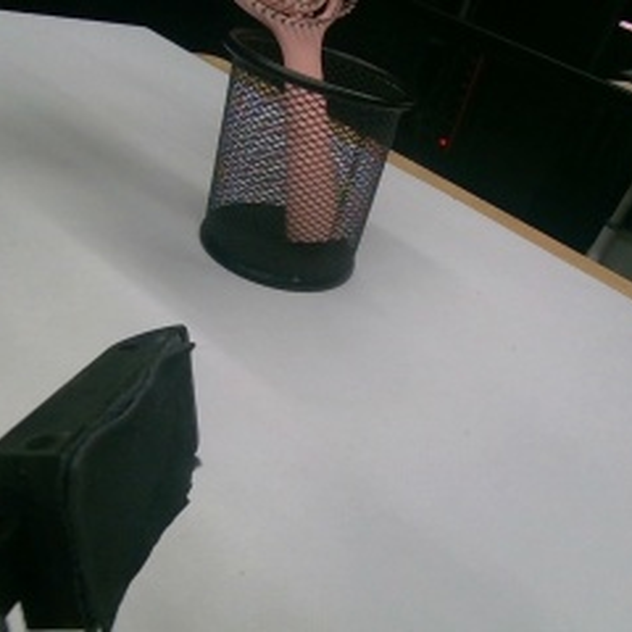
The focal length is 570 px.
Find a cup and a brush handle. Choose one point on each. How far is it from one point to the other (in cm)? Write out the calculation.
Cup: pixel (256, 159), depth ≈ 25.0 cm
Brush handle: pixel (293, 32), depth ≈ 27.1 cm
Offset across the image ≈ 6.7 cm
Depth offset = 27.1 - 25.0 = 2.1 cm
Distance = √(offset across the image² + depth offset²) = √(6.7² + 2.1²) = 7.0 cm
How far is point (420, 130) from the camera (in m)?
1.93
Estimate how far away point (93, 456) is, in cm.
6.1
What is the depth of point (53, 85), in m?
0.40
